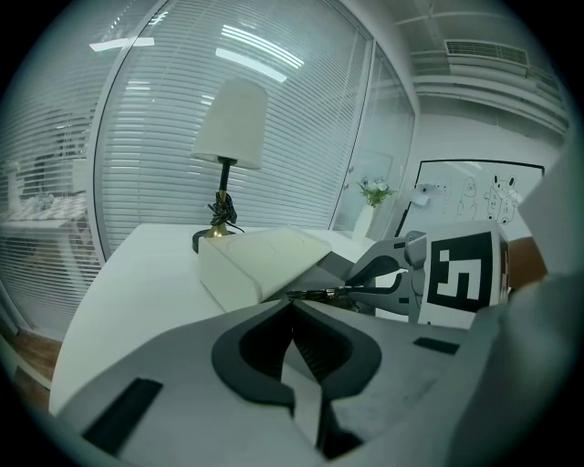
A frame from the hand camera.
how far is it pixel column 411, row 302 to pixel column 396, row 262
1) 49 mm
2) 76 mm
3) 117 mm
1)
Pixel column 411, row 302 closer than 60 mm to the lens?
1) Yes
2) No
2)
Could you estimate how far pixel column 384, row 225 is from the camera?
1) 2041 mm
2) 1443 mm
2)
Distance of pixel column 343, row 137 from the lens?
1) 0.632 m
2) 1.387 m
1)
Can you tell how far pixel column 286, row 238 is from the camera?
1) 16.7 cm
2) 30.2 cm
2)
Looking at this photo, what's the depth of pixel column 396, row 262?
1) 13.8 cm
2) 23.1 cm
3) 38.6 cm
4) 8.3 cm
1)
